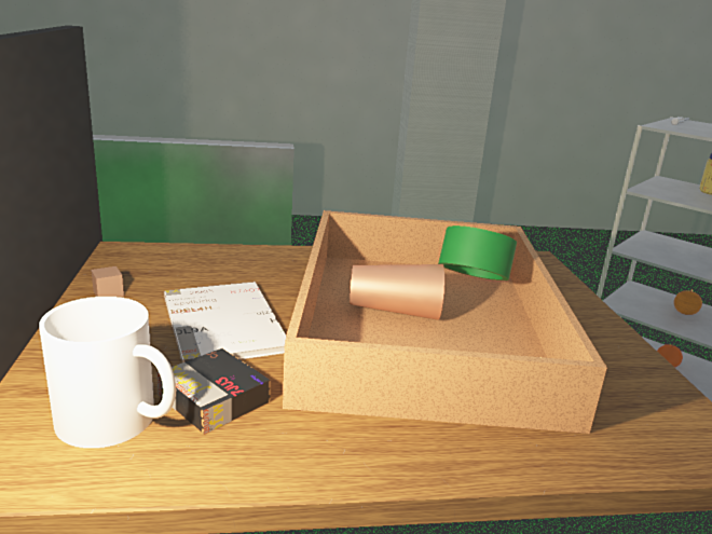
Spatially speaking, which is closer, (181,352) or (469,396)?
(469,396)

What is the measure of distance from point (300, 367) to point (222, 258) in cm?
39.7

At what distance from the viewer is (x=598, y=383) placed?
582 mm

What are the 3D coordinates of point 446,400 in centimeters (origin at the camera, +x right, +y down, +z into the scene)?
(8.7, 12.8, 59.7)

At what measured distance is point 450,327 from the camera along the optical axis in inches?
30.74

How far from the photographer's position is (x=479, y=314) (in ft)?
2.690

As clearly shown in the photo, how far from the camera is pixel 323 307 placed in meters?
0.806

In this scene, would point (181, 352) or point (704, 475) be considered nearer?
point (704, 475)

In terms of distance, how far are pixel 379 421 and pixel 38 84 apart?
20.70 inches

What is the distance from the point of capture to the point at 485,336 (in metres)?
0.766

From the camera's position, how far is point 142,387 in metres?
0.551

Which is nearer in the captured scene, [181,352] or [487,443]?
[487,443]

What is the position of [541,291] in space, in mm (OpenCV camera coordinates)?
(231, 31, 775)

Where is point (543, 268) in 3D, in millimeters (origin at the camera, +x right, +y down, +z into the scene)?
(240, 1, 793)

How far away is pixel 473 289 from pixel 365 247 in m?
0.179

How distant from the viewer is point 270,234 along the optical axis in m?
2.152

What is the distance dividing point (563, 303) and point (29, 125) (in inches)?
24.33

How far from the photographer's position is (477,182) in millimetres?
2741

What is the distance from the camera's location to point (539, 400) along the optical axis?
59.2 centimetres

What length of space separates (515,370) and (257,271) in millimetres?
447

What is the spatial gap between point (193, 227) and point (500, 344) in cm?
155.6
